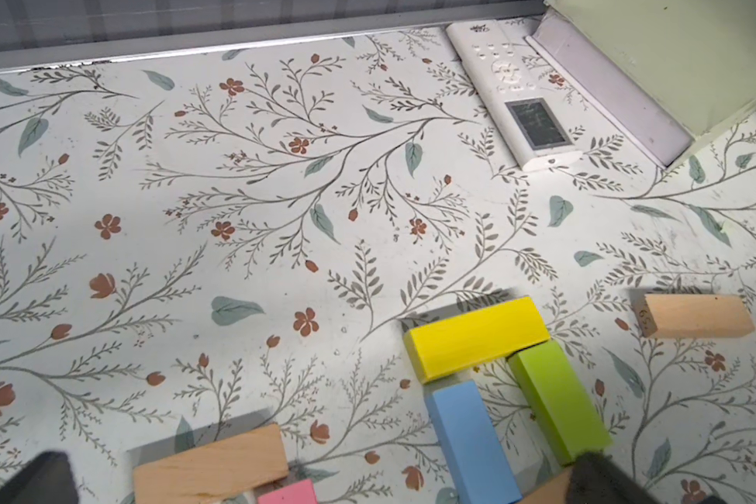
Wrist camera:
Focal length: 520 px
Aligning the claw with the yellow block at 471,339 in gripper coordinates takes 9.4 cm right and 14.0 cm down.
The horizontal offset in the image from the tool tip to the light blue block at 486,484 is 9.0 cm right.
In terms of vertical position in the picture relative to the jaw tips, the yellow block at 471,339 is further up.
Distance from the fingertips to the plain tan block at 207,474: 19.7 cm.
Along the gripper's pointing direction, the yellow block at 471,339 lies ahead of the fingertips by 18.4 cm.
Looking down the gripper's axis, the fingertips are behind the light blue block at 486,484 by 11.7 cm.
